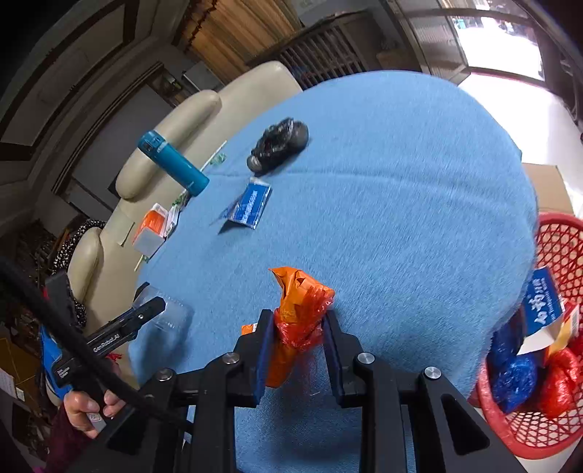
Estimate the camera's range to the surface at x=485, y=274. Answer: 10.3 cm.
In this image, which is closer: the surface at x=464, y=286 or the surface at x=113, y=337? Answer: The surface at x=464, y=286.
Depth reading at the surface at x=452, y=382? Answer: 8.6 cm.
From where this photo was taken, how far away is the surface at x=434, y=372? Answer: 6.3 cm.
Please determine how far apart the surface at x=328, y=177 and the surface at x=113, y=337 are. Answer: 29.8 cm.
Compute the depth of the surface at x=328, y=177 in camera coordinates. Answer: 23.9 cm.
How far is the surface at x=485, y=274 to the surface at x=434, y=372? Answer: 8.5 cm.
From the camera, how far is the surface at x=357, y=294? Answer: 15.1 cm.
